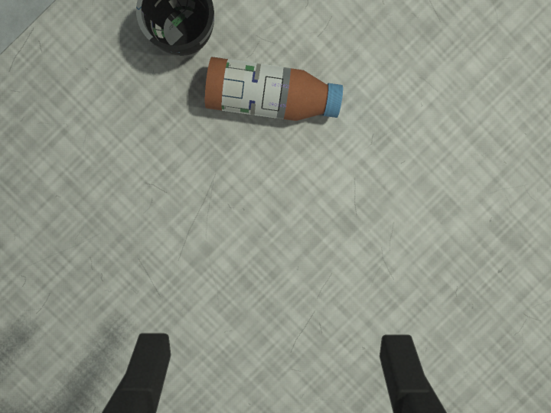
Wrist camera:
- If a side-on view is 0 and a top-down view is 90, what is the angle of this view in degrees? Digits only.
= 87
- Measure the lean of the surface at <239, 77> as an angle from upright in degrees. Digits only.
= 80
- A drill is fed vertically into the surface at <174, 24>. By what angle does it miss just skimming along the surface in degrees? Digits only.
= 90
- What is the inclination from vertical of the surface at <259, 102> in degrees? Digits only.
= 51
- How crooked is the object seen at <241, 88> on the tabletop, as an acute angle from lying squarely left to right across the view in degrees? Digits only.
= 8
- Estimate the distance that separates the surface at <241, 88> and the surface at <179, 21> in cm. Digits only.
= 10
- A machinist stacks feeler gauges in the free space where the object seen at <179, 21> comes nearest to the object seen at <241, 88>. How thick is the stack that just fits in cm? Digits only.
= 1
